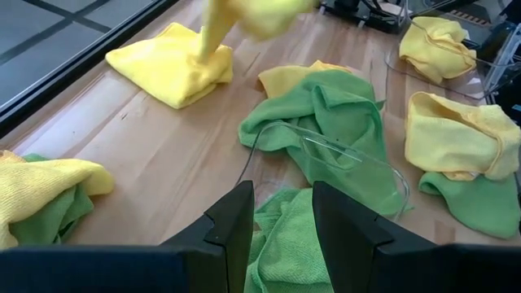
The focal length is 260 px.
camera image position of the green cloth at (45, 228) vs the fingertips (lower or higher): lower
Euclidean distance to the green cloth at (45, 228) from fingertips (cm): 26
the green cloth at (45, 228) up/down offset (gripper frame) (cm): 10 down
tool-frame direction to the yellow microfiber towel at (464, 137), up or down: down
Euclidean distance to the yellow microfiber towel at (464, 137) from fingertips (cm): 40
